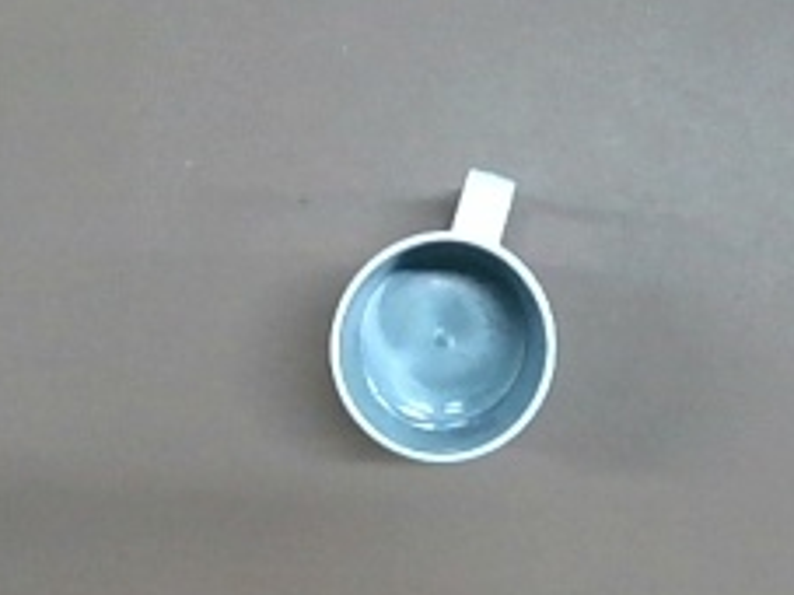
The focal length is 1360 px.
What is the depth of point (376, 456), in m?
0.599
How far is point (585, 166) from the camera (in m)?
0.581
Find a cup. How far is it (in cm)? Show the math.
Location: (445, 334)
Endpoints: (410, 239), (477, 456)
Size in pixels = sqrt((477 - 410)**2 + (456 - 239)**2) = 227 px
Physical size ~ 8.8 cm
Depth = focal length * physical size / size in pixels = 1360 * 8.8 / 227 = 52.7 cm
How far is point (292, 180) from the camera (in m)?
0.579
